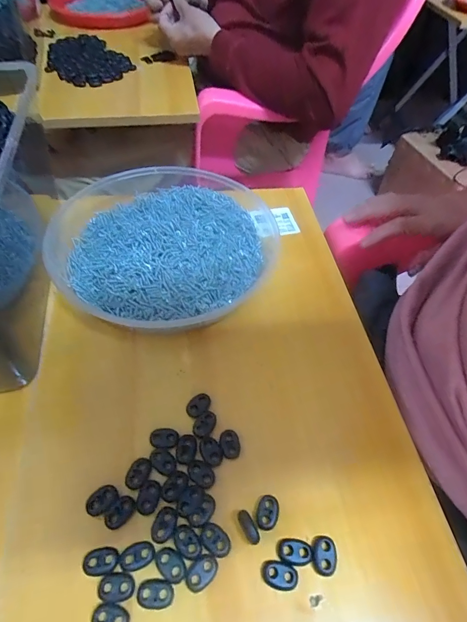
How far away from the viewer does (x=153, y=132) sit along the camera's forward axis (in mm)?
662

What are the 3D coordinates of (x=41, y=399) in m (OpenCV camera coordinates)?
(-0.161, 0.074, 0.313)

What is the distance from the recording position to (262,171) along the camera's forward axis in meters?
0.834

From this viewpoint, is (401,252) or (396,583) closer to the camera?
(396,583)

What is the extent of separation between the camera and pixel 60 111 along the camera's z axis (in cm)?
69.5

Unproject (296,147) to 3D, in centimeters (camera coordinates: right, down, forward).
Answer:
(13.2, -34.6, 79.3)

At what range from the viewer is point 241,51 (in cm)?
66.2

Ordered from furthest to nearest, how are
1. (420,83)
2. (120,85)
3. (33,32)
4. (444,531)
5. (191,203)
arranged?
(420,83), (33,32), (120,85), (191,203), (444,531)

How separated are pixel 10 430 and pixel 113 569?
0.446 ft

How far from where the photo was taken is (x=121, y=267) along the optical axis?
0.362m

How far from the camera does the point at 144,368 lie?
13.12 inches

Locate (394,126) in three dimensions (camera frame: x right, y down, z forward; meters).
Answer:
(0.715, -0.819, 1.666)

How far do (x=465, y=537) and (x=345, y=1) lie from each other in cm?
66.5

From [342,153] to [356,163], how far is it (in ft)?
0.242

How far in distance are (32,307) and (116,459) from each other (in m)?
0.175

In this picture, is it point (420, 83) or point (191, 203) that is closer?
point (191, 203)

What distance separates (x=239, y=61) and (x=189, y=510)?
727 millimetres

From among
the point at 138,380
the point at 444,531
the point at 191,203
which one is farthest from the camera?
the point at 191,203

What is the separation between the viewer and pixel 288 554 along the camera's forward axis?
0.246m

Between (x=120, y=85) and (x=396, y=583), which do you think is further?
(x=120, y=85)

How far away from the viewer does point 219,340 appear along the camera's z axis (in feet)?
1.180

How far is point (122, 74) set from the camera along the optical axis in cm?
69.4

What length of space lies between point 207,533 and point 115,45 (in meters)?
0.977
